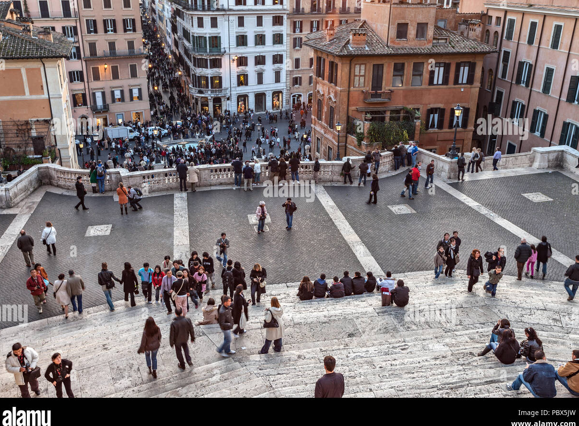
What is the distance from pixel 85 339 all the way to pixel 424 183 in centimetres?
1810

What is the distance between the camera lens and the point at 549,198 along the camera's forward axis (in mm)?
23431

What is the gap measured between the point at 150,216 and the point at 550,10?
3098 cm

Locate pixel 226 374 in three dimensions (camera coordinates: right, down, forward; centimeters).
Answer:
(-130, 332, 1065)

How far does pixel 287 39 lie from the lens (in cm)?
6464

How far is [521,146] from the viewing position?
39.6 m

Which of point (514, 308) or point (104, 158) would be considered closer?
point (514, 308)

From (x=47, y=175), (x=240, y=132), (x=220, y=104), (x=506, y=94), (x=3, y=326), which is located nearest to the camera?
(x=3, y=326)

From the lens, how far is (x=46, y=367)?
11.5m

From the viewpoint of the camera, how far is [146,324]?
10.1 m

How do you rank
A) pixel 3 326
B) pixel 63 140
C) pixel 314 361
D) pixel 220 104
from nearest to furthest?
1. pixel 314 361
2. pixel 3 326
3. pixel 63 140
4. pixel 220 104

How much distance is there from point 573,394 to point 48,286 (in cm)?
1383

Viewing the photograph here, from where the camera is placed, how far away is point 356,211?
22.7 metres

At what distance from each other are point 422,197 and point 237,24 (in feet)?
144

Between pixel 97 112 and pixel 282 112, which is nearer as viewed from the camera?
pixel 97 112

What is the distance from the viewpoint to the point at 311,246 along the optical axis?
63.9 feet

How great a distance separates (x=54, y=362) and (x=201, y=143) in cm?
3664

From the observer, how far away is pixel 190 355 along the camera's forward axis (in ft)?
38.9

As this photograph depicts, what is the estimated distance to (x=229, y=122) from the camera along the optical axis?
2325 inches

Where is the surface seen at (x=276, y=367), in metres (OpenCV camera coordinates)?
(-0.28, 3.28, 11.00)

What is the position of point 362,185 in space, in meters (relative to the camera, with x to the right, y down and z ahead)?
(3.62, -1.38, 25.63)

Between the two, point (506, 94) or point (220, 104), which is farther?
point (220, 104)

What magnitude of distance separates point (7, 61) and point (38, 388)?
23756mm
